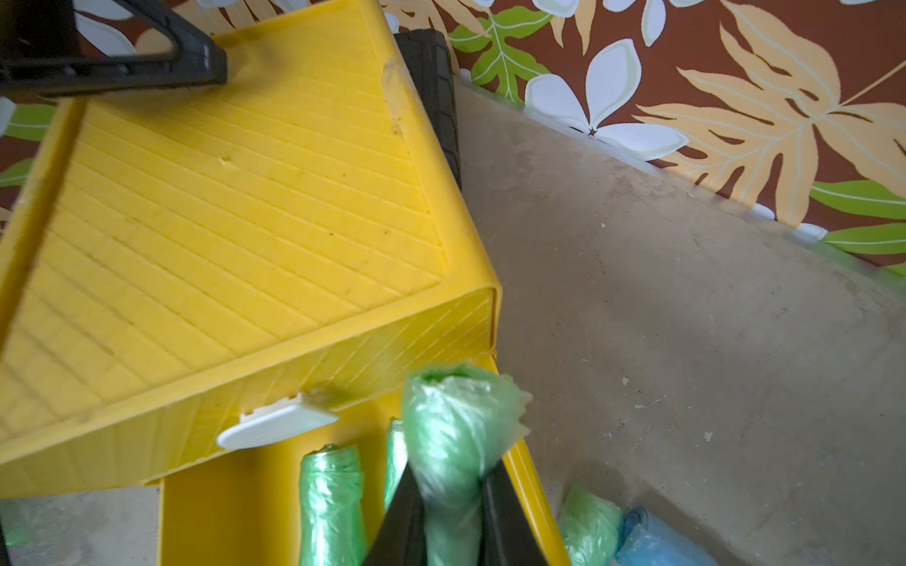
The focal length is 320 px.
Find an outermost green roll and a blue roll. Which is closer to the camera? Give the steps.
Outermost green roll: pixel (335, 545), depth ≈ 16.6 cm
Blue roll: pixel (652, 545), depth ≈ 20.9 cm
Comparison: 16.6 < 20.9
Closer: outermost green roll
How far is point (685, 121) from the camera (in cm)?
36.5
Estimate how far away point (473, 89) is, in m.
0.521
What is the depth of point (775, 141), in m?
0.322
